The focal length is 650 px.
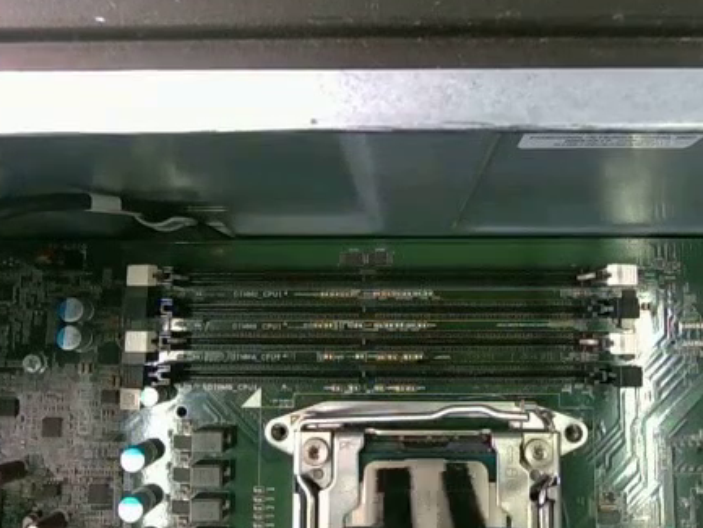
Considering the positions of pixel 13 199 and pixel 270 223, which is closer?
pixel 13 199

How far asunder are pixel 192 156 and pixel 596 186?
0.088 meters

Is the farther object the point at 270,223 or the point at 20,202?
the point at 270,223

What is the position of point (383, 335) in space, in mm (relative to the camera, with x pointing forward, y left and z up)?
(209, -11, -23)

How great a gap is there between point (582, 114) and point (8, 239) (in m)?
0.205

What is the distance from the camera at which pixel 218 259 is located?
0.710 ft

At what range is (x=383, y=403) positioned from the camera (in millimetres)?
207

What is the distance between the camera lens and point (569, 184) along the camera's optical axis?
140 mm

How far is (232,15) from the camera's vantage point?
66 mm

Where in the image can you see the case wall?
(361, 158)

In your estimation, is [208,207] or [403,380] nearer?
[208,207]

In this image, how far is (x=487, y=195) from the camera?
0.494ft

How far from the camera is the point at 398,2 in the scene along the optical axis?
64mm

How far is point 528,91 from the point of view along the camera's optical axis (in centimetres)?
6.4

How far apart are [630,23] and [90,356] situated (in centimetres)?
20.0

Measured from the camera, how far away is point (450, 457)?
19.8 cm

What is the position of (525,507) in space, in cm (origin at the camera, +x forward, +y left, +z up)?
(19.6, -5.3, -7.5)

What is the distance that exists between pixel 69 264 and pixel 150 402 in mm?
55
